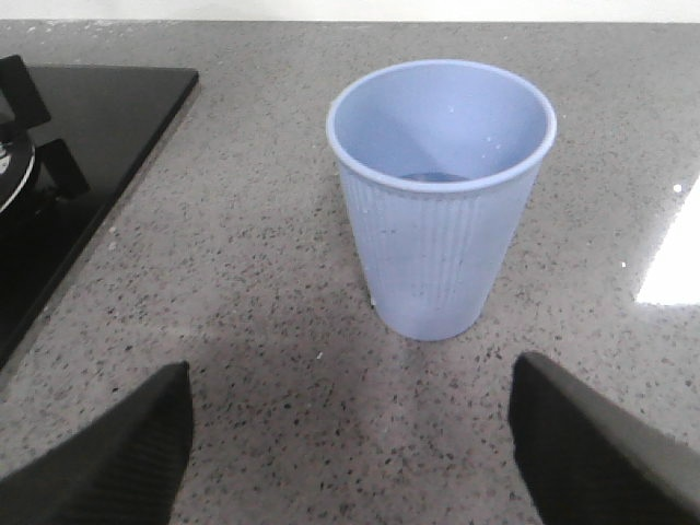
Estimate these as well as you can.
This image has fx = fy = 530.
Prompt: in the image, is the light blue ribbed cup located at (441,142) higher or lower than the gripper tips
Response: Higher.

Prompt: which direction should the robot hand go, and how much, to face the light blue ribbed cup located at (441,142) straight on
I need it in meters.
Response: Right: 0.041 m and up: 0.032 m.

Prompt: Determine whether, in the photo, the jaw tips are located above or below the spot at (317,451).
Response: Above.

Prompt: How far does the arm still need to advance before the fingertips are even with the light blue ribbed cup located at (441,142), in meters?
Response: Approx. 0.145 m.

